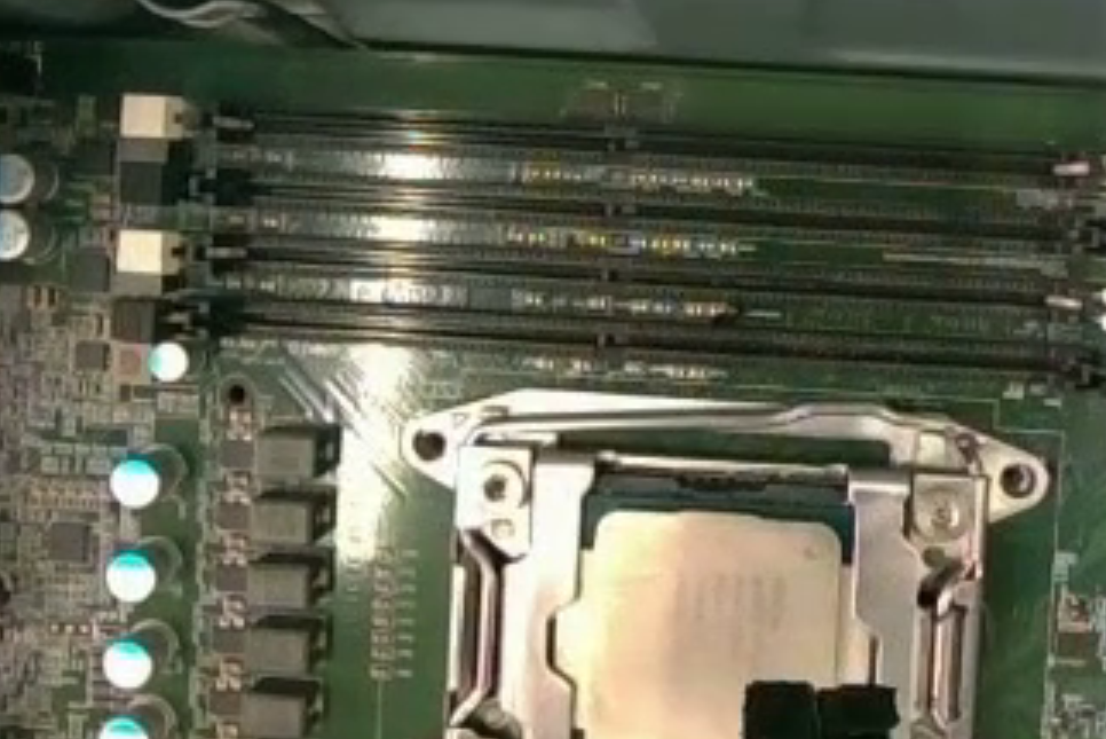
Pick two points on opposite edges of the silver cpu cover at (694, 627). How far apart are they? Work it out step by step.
Real span ~ 8.2 cm
Endpoints: (452, 616), (977, 641)
Span in the image = sqrt((977 - 452)**2 + (641 - 616)**2) = 526 px
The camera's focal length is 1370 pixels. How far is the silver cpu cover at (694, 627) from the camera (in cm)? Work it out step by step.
Depth = focal length * real span / span in the image = 1370 * 8.2 / 526 = 21.4 cm
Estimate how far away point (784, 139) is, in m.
0.22
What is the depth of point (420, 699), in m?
0.22
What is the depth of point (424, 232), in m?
0.22
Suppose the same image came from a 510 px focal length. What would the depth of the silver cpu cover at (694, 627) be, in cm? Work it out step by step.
Depth = focal length * real span / span in the image = 510 * 8.2 / 526 = 8.0 cm
